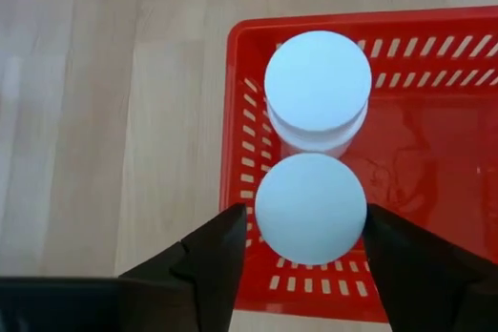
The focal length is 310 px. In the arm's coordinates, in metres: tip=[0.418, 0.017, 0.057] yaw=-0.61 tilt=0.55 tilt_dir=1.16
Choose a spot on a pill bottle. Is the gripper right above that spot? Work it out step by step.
Pill bottle: pixel (310, 203)
Spot straight below the gripper: (294, 216)
Offset right in the image ≈ 0.005 m
Offset up in the image ≈ 0.003 m
Image right, in the arm's axes = (cos(yaw), sin(yaw)) = (cos(-0.61), sin(-0.61)) = (0.820, -0.573)
Image up, in the arm's axes = (-sin(yaw), cos(yaw)) = (0.573, 0.820)
Move = offset right × image right + offset up × image up = 0.005 × (0.820, -0.573) + 0.003 × (0.573, 0.820) = (0.006, 0.000) m
New position = tip + move = (0.418, 0.017) + (0.006, 0.000) = (0.424, 0.017) m
Length of the move = √(0.006² + 0.000²) = 0.006 m
Lined up (within 0.02 m)? 0.006 < 0.02, so yes
